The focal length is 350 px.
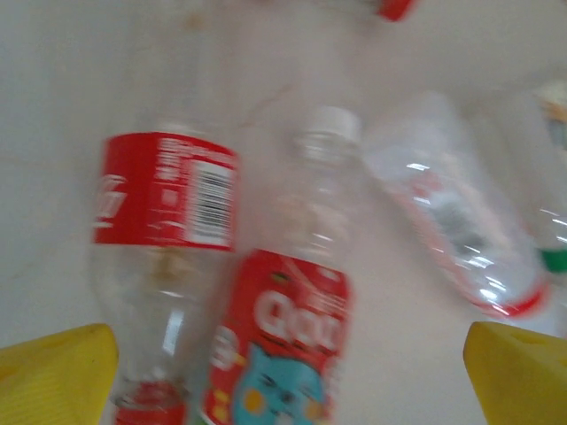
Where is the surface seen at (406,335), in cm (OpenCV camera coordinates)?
(8.0, 8.1, 22.6)

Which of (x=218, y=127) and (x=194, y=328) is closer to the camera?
(x=194, y=328)

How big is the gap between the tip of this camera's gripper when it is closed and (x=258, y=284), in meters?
0.058

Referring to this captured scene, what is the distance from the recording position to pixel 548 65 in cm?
30.1

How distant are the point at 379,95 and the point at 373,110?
1.3cm

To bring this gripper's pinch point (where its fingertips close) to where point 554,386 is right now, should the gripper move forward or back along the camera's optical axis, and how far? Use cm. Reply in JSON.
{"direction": "back", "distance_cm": 3.0}

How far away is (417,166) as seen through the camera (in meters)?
0.187

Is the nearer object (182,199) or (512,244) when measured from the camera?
(182,199)

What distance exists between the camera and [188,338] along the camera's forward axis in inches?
5.79

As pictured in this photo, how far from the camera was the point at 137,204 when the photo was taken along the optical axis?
0.440 ft

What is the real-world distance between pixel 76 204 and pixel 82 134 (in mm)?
39

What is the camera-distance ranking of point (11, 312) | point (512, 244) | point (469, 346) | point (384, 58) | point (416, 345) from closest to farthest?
point (469, 346) < point (11, 312) < point (512, 244) < point (416, 345) < point (384, 58)

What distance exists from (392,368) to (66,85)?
25.5cm

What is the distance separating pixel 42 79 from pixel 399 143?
7.67 inches

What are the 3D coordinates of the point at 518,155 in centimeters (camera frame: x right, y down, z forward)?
(15.6, -3.8, 22.9)

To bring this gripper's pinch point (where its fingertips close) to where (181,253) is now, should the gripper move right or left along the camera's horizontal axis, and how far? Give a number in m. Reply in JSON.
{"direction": "left", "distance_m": 0.043}

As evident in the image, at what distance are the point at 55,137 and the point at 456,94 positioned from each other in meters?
0.273

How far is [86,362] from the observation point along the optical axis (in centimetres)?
8.2

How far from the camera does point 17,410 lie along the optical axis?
0.062m

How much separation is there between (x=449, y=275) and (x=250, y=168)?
0.460 feet

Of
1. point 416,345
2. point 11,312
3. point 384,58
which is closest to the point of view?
point 11,312

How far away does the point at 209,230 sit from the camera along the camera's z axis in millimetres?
143

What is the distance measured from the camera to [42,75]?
0.186m

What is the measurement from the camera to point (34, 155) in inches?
7.07

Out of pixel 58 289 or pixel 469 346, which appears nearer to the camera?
pixel 469 346

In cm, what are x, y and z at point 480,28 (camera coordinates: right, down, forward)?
(16.2, -15.1, 28.4)

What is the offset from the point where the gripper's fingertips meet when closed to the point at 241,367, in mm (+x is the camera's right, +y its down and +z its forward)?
(-19, 29, 48)
